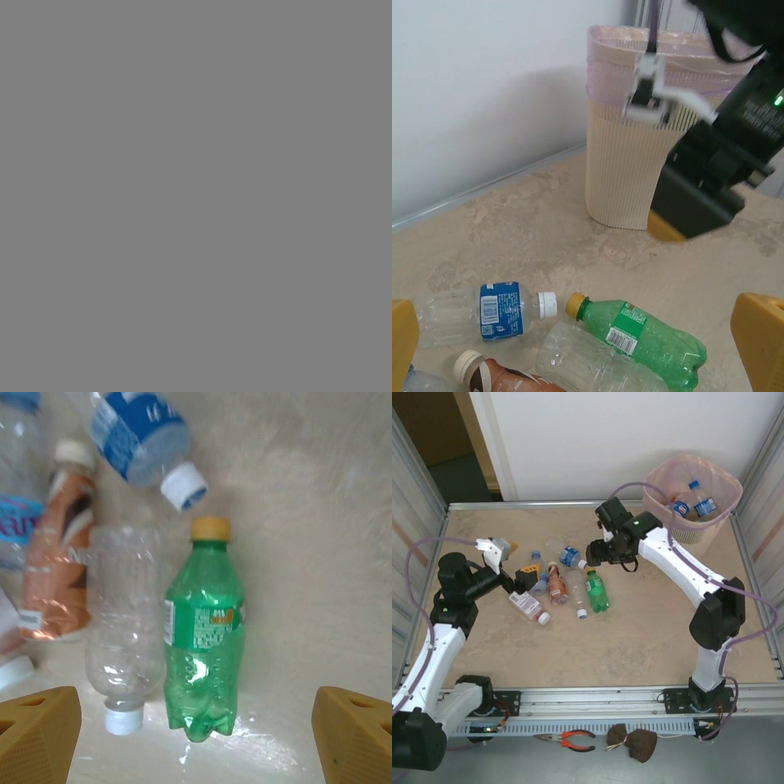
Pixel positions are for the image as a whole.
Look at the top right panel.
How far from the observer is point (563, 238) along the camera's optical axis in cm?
54.4

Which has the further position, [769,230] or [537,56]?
[537,56]

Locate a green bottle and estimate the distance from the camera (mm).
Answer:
(641, 331), 346 mm

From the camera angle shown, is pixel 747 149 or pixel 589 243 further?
pixel 589 243

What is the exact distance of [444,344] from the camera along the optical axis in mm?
364

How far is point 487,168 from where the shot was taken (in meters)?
0.733

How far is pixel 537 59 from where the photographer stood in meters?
0.705

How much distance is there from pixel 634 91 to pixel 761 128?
98 millimetres

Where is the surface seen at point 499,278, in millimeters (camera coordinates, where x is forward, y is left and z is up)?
(457, 129, -121)

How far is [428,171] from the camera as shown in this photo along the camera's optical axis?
2.040 feet

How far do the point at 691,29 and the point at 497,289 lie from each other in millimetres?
745

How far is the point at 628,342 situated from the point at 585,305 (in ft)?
0.227

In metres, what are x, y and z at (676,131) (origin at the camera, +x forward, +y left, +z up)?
(0.459, -0.125, 0.091)

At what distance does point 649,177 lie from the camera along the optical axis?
0.511m

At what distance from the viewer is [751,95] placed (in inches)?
9.05

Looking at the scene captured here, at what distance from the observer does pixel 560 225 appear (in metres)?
0.571

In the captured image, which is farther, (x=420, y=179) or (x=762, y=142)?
(x=420, y=179)

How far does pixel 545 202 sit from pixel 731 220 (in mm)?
443
